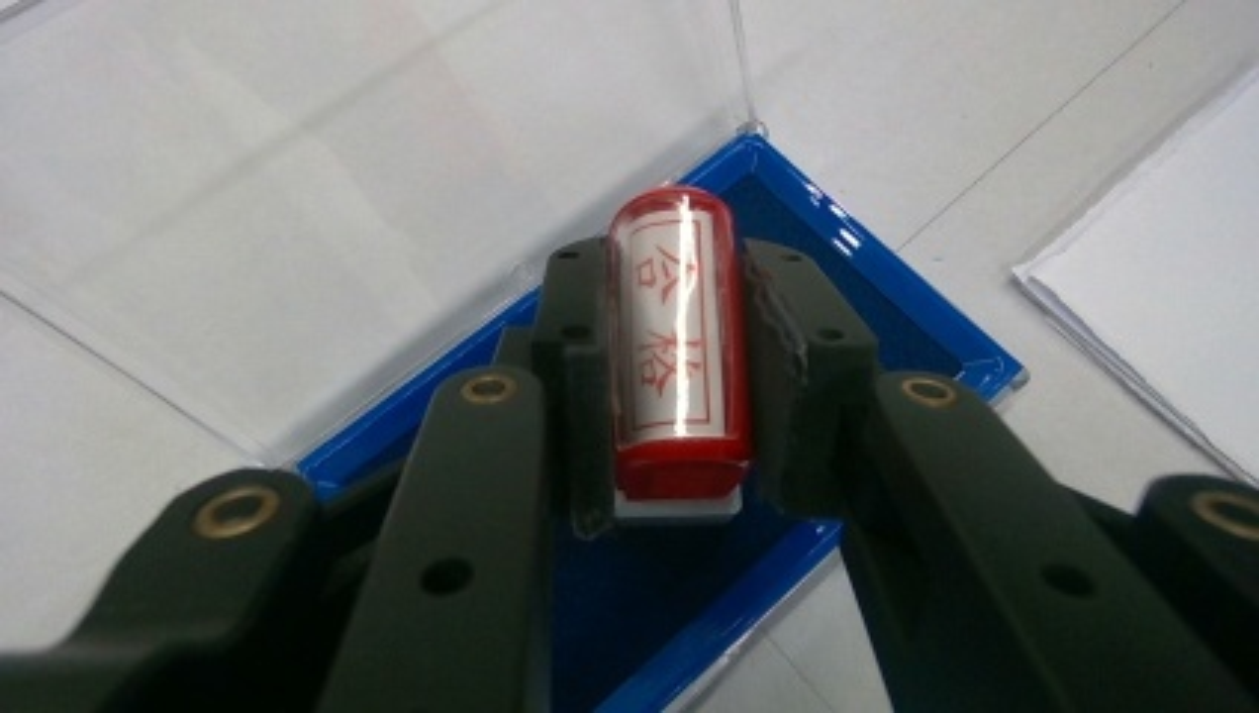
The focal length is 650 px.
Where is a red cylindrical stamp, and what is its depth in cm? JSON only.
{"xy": [675, 301], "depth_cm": 10.2}
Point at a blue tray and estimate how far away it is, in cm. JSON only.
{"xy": [666, 592], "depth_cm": 12.4}
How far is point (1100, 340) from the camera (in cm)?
14.9
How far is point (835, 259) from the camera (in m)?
0.147
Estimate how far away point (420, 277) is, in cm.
16.7
